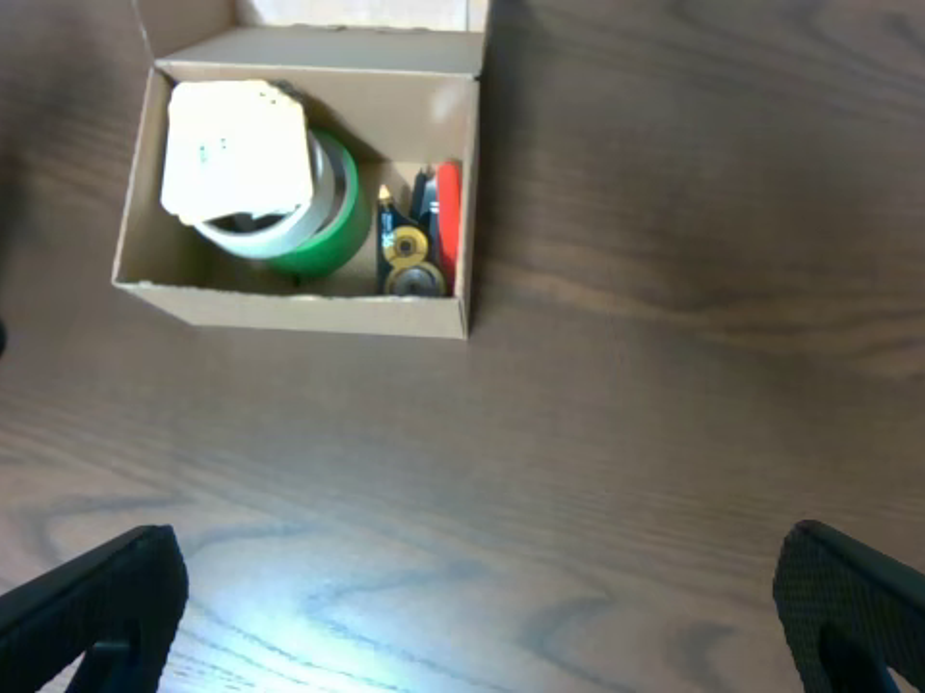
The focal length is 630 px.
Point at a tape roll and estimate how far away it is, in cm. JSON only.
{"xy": [270, 241], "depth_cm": 36.7}
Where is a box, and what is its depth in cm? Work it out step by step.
Pixel: (386, 77)
Endpoints: (136, 149), (476, 171)
Size in pixels = √((476 − 136)² + (171 − 149)²) = 341 px
Real size ≈ 19.3 cm
Depth = focal length × real size / size in pixels = 630 × 19.3 / 341 = 35.7 cm
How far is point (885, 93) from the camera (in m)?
0.464
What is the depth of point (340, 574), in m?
0.396
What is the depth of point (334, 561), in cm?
39.8
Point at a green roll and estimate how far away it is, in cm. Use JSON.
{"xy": [320, 256], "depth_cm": 40.5}
